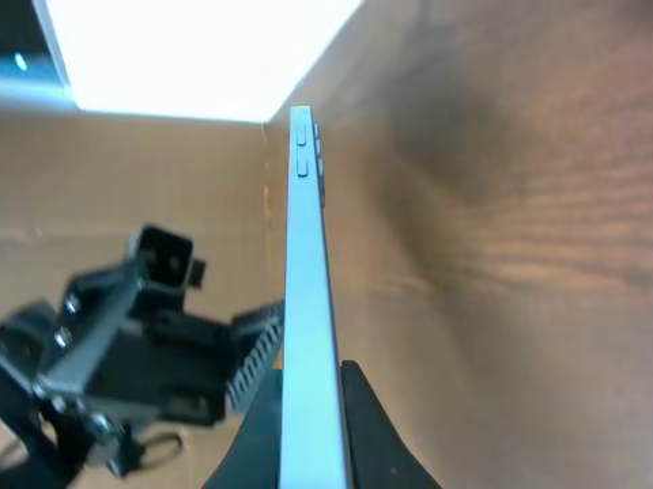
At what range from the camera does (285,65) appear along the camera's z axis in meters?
0.674

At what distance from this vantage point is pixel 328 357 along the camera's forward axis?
7.6cm

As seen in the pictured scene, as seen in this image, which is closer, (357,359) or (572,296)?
(572,296)

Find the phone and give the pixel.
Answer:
(304, 258)

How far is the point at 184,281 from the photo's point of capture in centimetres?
31.0

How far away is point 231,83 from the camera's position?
28.53 inches

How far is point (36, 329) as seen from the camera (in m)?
0.293

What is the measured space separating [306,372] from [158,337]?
0.740ft

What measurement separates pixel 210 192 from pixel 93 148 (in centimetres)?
21.9

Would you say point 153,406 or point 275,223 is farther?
point 275,223

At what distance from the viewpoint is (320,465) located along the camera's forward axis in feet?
0.202

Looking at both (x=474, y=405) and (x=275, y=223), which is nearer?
(x=474, y=405)

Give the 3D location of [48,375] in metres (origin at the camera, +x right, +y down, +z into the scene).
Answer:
(-0.135, 0.064, 0.205)

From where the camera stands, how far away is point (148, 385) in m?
0.250

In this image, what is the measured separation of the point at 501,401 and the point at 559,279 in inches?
4.37

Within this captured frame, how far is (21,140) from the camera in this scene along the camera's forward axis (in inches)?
28.04

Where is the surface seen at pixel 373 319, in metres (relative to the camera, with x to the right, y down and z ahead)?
(0.054, 0.088, 0.523)

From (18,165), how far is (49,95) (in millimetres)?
133
